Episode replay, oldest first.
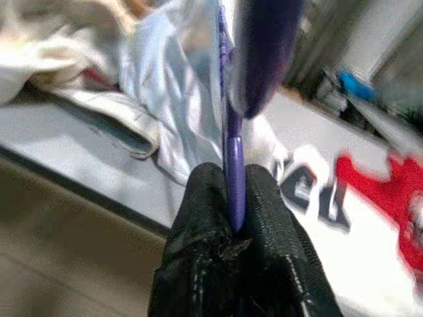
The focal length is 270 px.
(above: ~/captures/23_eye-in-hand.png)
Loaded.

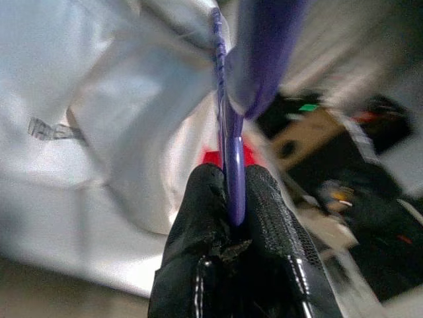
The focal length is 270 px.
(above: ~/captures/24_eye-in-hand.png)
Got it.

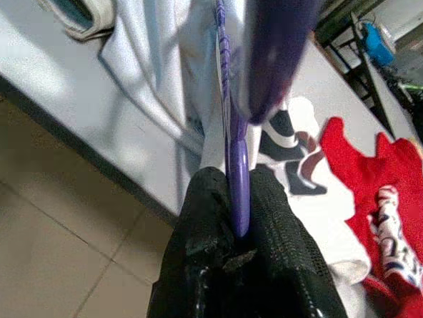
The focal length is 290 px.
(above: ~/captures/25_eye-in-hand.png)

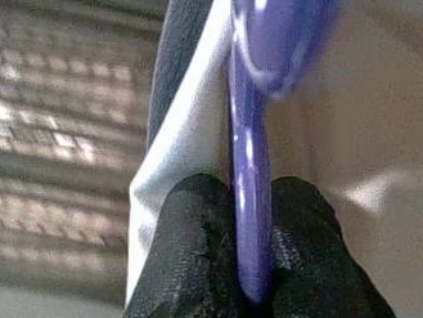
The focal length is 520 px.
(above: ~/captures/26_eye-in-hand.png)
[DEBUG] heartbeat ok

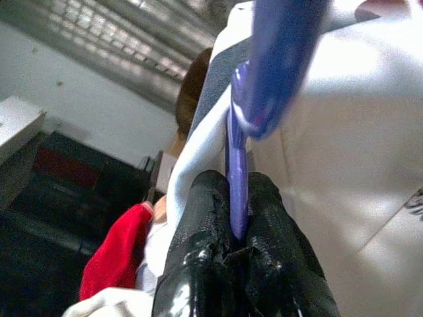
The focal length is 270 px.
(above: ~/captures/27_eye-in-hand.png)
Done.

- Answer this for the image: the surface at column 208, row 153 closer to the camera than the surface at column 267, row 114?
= no
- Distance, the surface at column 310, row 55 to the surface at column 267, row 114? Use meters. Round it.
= 0.02
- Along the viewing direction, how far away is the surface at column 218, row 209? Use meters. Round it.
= 0.07
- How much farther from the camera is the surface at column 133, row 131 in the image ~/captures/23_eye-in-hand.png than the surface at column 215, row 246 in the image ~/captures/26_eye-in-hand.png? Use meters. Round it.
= 0.17
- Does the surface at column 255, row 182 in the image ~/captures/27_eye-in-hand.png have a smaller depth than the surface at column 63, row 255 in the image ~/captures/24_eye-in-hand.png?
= yes
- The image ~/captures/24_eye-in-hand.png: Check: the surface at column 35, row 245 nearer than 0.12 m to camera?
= no
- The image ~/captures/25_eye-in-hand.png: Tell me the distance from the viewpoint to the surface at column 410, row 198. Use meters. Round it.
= 0.47
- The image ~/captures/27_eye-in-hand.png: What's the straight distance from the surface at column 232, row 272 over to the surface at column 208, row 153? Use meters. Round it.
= 0.04
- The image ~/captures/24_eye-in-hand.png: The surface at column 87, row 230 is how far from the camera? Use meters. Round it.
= 0.21
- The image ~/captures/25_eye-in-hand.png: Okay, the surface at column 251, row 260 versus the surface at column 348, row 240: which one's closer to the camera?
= surface at column 251, row 260
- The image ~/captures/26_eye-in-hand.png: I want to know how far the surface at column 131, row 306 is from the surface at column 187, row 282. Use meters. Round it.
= 0.01
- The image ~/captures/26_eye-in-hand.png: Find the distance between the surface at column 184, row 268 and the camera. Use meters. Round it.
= 0.06
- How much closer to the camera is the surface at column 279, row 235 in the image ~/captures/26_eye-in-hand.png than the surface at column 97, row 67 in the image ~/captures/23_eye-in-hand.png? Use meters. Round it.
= 0.23
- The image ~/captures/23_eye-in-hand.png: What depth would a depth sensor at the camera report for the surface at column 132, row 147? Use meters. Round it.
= 0.26
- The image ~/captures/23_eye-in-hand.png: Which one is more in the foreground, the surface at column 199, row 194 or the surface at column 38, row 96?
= surface at column 199, row 194
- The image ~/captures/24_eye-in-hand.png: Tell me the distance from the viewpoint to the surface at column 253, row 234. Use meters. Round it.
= 0.06
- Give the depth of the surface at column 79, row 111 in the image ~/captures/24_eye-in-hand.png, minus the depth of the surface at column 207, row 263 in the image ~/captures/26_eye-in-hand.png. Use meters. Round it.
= 0.16
